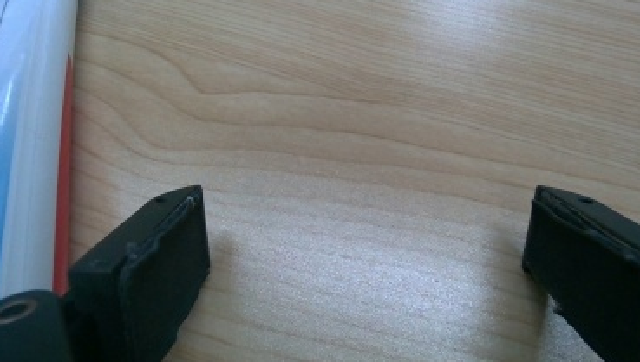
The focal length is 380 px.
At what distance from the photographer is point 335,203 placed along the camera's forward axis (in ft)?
0.364

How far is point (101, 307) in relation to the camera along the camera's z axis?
2.19 inches

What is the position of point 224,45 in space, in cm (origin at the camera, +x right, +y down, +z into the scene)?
(-3.6, -5.1, 14.3)

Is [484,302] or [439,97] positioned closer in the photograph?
[484,302]

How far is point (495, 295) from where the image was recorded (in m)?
0.097

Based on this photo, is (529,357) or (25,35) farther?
(25,35)

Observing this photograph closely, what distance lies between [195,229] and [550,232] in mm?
75

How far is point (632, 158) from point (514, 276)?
5.8 centimetres

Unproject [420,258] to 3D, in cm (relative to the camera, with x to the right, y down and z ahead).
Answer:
(2.8, 2.1, 10.2)

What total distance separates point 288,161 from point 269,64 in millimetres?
42

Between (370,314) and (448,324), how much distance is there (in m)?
0.020

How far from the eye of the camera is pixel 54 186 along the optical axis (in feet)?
0.330

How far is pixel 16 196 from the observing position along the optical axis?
0.299 ft

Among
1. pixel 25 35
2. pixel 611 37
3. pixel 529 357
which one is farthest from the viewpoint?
pixel 611 37

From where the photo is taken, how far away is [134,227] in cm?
6.8

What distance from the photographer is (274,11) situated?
5.93 inches

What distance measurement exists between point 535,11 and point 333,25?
80mm

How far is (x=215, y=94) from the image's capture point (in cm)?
13.2

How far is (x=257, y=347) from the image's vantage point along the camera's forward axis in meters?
0.094

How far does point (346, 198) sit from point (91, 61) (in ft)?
0.356

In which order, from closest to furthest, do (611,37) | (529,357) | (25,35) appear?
(529,357) < (25,35) < (611,37)

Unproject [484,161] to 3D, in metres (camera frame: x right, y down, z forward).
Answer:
(0.051, -0.006, 0.116)
